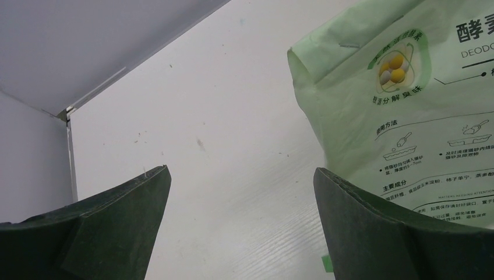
To get my fingers lined up with the green bag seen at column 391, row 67, which way and how far do I move sideways?
Answer: Right 0.093 metres
whats the distance gripper tips -> the scoop seen at column 470, row 131
Answer: 0.157 metres
How far ahead of the fingertips, along the approach axis, is the green bag?
Answer: 0.055 metres
